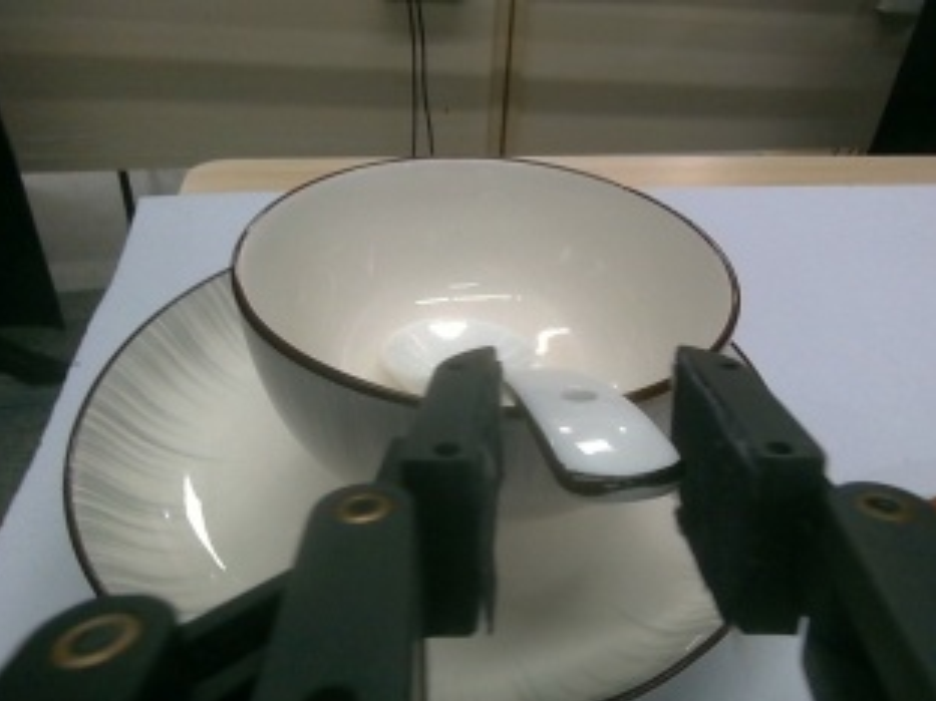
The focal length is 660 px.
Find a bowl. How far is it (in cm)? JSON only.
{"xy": [516, 245], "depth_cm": 19.8}
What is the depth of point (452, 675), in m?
0.128
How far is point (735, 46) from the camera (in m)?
1.417
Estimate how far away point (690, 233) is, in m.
0.174
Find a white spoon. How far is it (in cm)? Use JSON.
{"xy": [609, 452], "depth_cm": 7.5}
